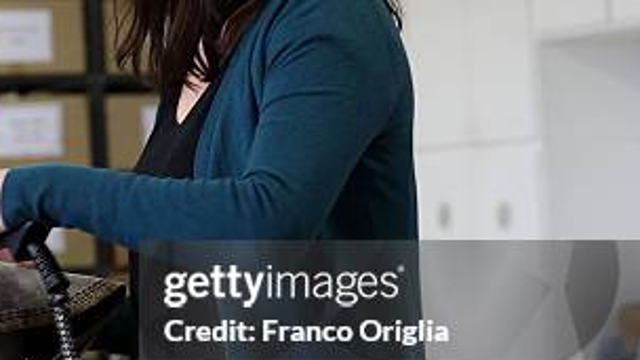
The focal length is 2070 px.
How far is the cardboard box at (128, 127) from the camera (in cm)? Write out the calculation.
Opposite edges: (131, 94), (131, 168)
Actual size: about 27.7 cm
Apparent size = 168 - 94 = 74 px
Depth = focal length * actual size / apparent size = 2070 * 27.7 / 74 = 774.9 cm
